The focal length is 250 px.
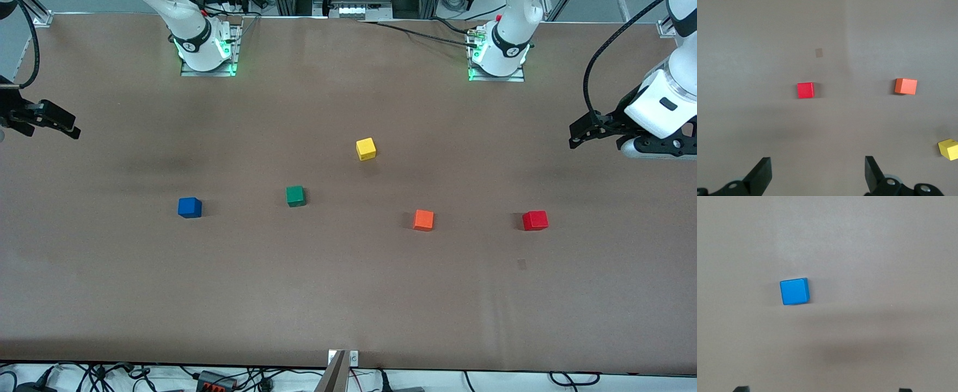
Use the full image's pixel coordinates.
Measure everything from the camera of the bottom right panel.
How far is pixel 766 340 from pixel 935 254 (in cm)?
42.3

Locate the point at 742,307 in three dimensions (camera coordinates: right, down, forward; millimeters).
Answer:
(-190, 31, 580)

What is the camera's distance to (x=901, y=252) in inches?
21.30

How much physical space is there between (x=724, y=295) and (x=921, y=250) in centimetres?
44.8

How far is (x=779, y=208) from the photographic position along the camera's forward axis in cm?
55.1

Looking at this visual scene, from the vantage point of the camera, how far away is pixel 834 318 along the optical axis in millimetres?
567

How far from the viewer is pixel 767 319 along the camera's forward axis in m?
0.579

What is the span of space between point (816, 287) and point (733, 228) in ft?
0.723

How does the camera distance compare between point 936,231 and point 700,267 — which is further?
point 700,267

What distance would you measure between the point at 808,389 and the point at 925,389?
0.274 metres

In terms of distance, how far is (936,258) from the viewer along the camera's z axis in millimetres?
537

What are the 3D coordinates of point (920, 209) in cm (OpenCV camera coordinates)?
(19.8, -18.0, 52.9)

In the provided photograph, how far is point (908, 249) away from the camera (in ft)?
1.768

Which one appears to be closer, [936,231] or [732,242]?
[936,231]

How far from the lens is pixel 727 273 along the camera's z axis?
57.4 cm

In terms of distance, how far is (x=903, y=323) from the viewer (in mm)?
557

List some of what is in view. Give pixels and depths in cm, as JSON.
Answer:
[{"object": "blue cube", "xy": [794, 291], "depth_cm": 52.1}]
